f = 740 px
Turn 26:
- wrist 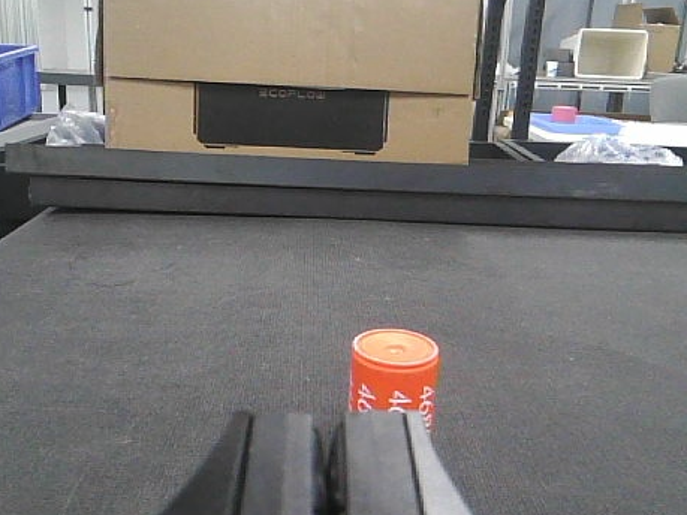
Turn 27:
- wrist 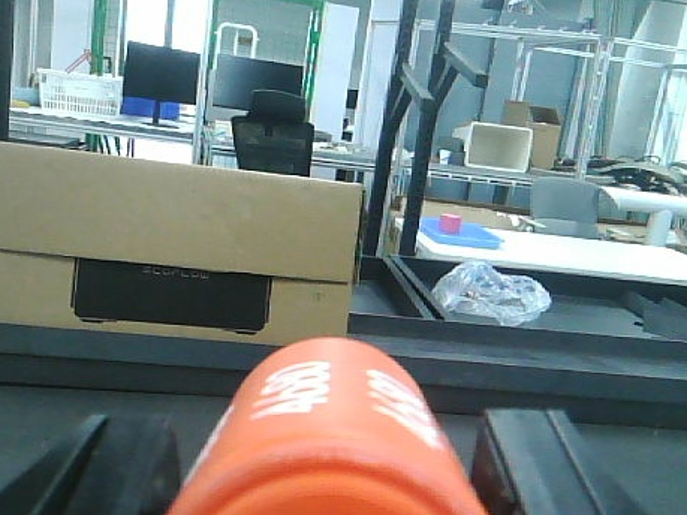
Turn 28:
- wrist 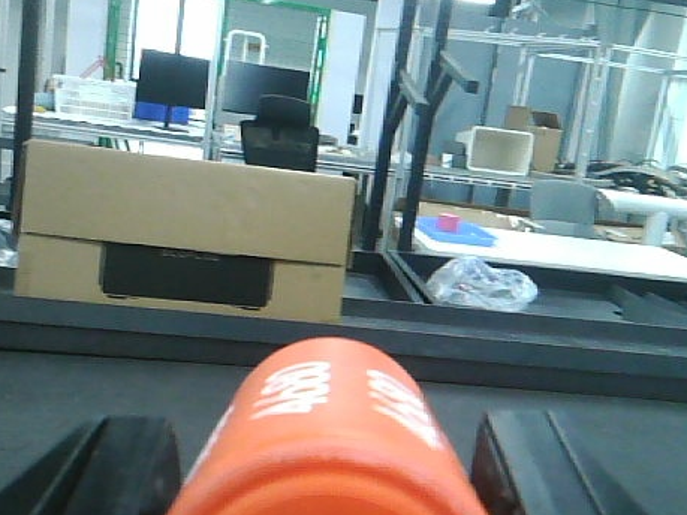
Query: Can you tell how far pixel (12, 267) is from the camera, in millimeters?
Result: 1147
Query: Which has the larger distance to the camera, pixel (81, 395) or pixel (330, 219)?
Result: pixel (330, 219)
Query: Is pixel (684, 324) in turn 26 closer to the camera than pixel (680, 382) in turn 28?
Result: yes
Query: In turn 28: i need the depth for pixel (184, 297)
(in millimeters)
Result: 1001
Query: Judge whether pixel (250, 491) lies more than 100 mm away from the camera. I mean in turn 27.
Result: no
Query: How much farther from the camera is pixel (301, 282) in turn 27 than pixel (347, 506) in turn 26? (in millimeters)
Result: 841
